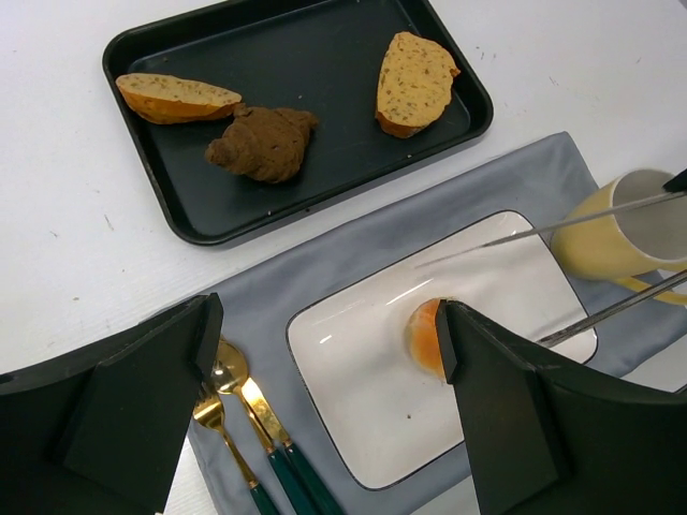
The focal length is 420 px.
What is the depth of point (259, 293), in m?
0.366
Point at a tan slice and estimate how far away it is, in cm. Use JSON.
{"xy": [419, 69], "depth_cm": 43.2}
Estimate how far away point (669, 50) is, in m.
0.510
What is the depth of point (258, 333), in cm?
36.2
